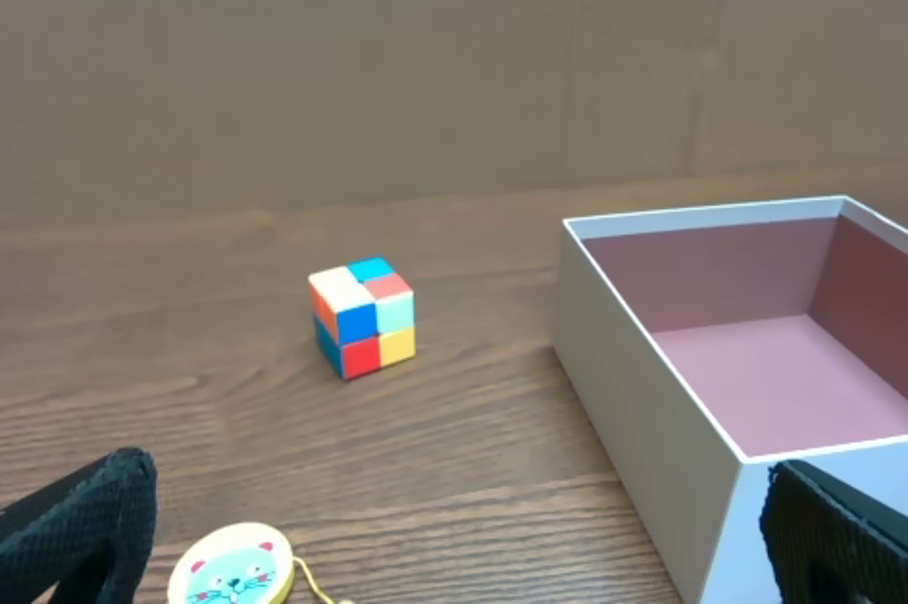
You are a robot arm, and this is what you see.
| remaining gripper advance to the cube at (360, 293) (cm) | 25.3 |
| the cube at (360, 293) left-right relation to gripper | left |
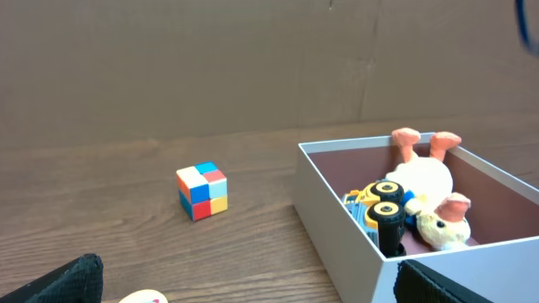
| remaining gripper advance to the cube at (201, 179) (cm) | 25.5 |
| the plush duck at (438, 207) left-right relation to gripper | right |
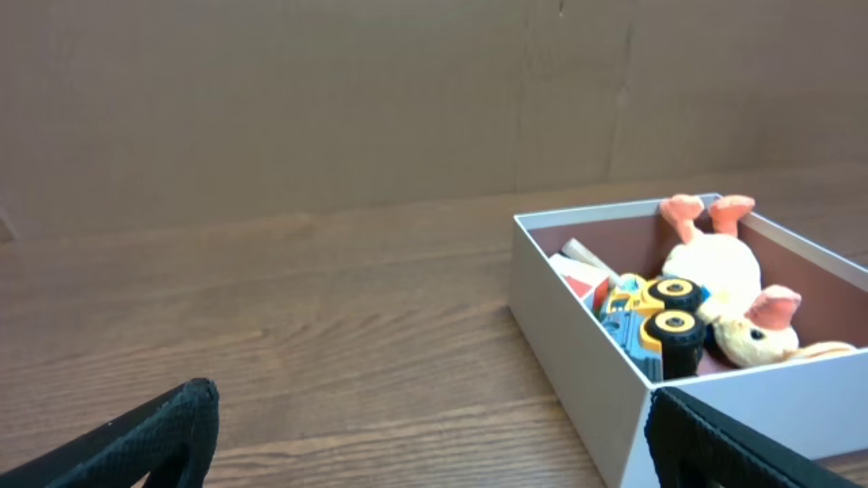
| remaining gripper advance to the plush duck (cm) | 19.0 |
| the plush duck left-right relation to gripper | right |
